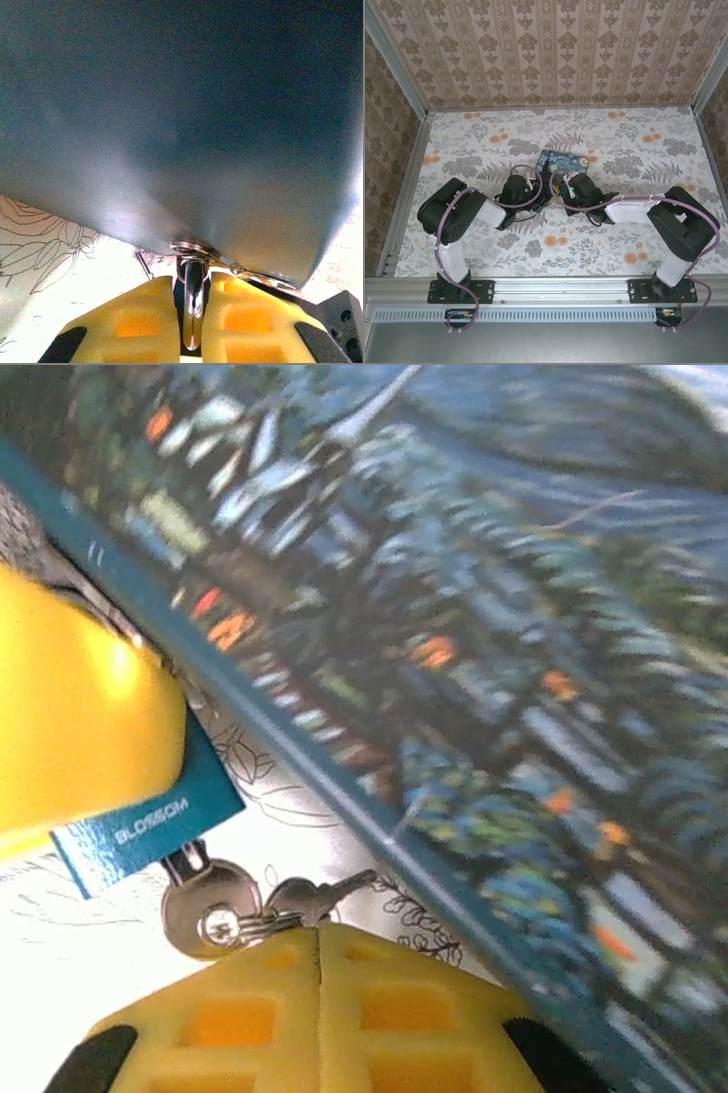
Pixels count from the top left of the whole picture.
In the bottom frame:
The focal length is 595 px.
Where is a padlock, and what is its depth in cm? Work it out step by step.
Pixel: (147, 820)
Endpoints: (62, 856), (219, 759)
Apparent size = sqrt((219 - 62)^2 + (856 - 759)^2) = 185 px
True size ≈ 2.3 cm
Distance = focal length * true size / apparent size = 595 * 2.3 / 185 = 7.4 cm
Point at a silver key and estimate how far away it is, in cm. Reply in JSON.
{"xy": [301, 897], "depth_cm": 11.7}
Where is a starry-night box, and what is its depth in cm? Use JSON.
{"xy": [474, 623], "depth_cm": 4.8}
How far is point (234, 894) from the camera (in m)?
0.119
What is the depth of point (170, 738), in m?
0.076
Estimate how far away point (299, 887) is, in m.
0.118
